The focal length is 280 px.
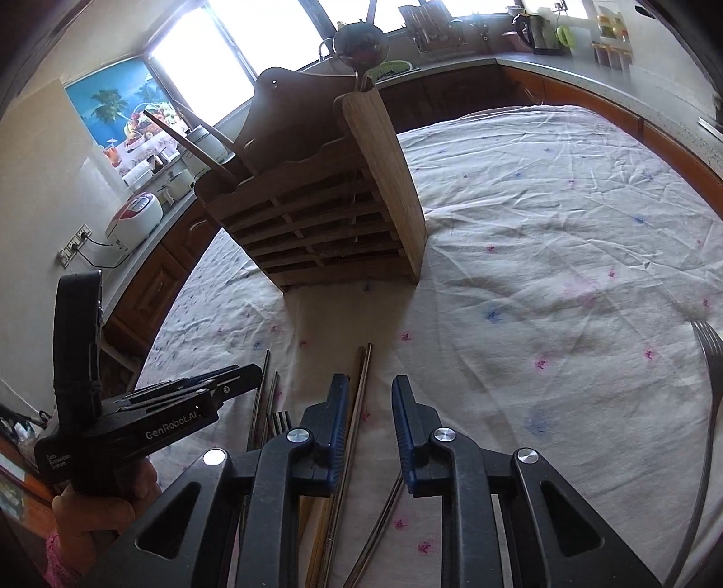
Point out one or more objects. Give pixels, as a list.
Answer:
- ladle (359,43)

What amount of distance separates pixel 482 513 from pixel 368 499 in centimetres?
9.9

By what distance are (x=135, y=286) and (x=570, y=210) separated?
1.177 m

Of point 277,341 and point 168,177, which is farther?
point 168,177

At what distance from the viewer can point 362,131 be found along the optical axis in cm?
12.9

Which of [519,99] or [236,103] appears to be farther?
[236,103]

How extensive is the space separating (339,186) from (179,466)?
26.9 centimetres

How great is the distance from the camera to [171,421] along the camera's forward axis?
10.6cm

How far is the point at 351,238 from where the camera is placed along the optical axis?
0.189 meters

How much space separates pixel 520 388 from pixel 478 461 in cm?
8.0

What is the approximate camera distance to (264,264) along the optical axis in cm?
23.9

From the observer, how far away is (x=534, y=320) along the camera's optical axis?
0.482 feet

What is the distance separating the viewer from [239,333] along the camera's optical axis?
10.12 inches

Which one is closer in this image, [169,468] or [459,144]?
[169,468]

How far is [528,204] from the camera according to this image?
0.205 metres

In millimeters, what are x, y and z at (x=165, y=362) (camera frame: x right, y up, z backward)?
(-272, -70, -297)

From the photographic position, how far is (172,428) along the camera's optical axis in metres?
0.106

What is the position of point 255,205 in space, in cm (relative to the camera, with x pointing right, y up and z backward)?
(-8.1, 7.6, -18.1)
